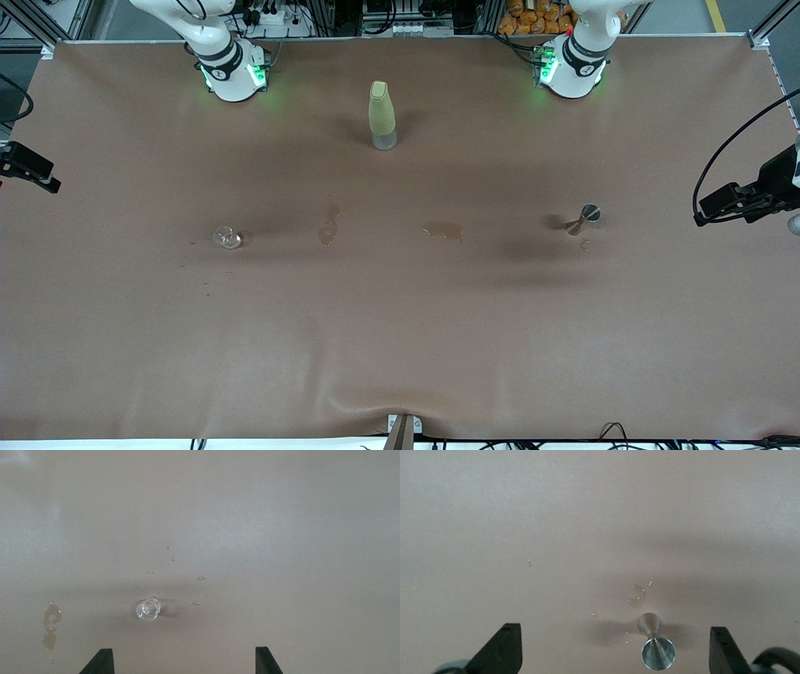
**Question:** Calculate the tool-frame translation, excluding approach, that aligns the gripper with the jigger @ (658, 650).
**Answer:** Right by 4.3 centimetres; down by 15.1 centimetres

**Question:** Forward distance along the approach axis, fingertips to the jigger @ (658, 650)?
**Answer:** Around 28.7 centimetres

